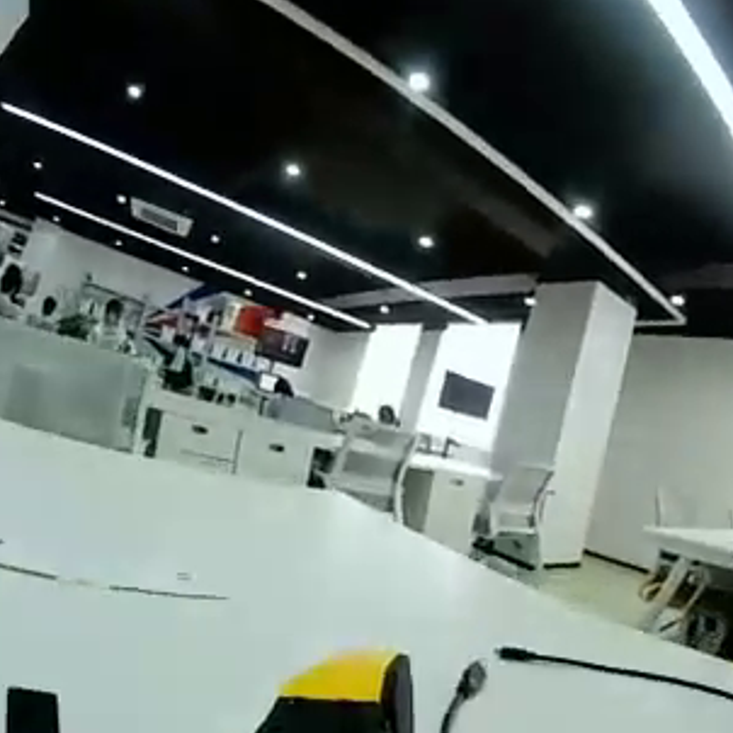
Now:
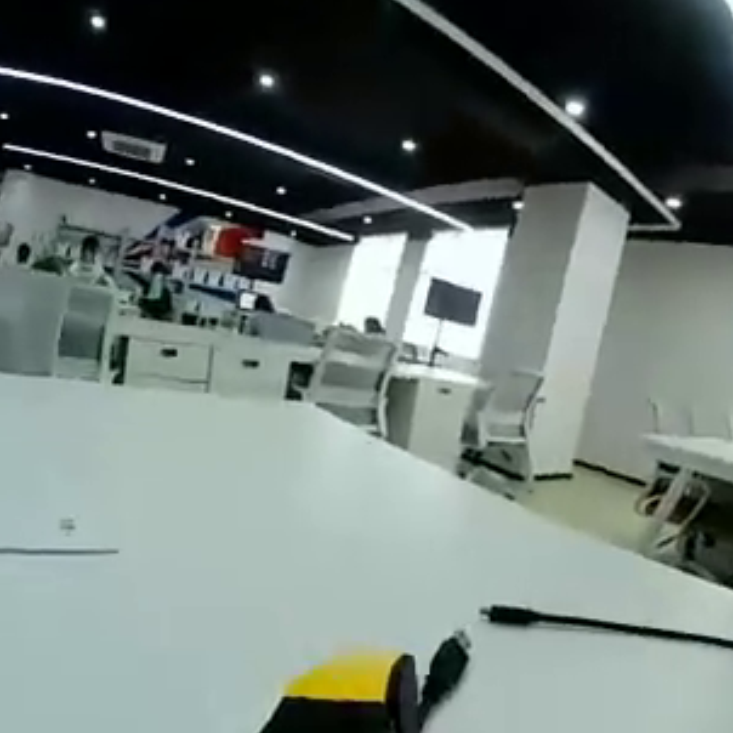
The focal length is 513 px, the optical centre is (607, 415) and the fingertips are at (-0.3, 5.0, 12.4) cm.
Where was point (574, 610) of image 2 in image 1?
[564, 653]
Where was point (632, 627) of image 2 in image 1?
[613, 668]
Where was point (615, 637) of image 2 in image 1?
[599, 676]
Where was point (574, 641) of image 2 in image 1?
[565, 679]
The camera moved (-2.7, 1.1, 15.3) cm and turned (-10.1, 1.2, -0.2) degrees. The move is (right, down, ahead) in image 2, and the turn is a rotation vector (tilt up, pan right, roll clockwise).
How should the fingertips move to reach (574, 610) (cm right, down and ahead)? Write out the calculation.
In image 1: (564, 653)
Lens distortion: too large to triangulate
Depth ≈ 35.6 cm
Right of the camera ≈ -2.4 cm
Down from the camera ≈ 14.2 cm
From the fingertips = (right, down, depth) − fingertips = (-2.4, 14.2, 35.6) − (-0.3, 5.0, 12.4) = (-2.1, 9.2, 23.2) cm
Would the fingertips close on that exact spot? no
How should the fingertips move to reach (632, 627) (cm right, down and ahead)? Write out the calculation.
In image 1: (613, 668)
Lens distortion: too large to triangulate
Depth ≈ 33.4 cm
Right of the camera ≈ 1.7 cm
Down from the camera ≈ 14.6 cm
From the fingertips = (right, down, depth) − fingertips = (1.7, 14.6, 33.4) − (-0.3, 5.0, 12.4) = (2.0, 9.6, 21.0) cm
Would the fingertips close on that exact spot? no
